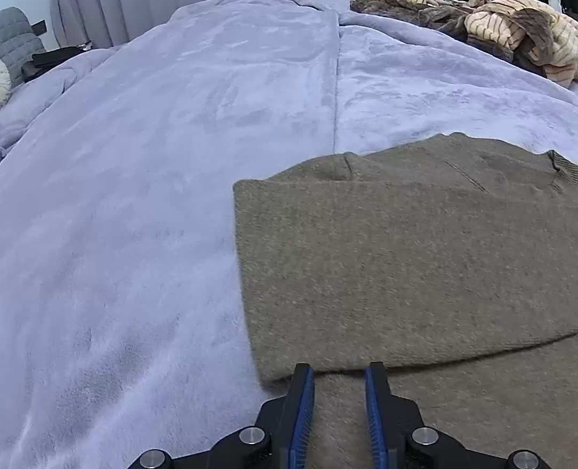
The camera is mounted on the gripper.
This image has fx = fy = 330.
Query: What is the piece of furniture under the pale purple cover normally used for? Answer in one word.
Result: Sleeping
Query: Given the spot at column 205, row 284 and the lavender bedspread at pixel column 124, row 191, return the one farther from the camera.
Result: the lavender bedspread at pixel column 124, row 191
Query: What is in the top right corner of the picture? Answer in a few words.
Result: Bunched-up patterned cloth
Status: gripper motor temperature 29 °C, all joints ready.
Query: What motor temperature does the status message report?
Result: The gripper motor temperature is 29 °C.
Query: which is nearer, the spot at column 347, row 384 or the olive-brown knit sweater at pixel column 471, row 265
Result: the spot at column 347, row 384
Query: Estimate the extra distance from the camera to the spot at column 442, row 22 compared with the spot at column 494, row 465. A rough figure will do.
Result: 55 centimetres
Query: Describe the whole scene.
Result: An olive-brown garment lies partly folded on a soft, pale purple bedspread. Two blue gripper fingers with black parts reach in from the bottom edge. Patterned cloth is bunched up at the top right, and a small dark item sits at the top left.
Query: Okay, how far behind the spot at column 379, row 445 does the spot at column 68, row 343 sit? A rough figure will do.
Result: 11 centimetres
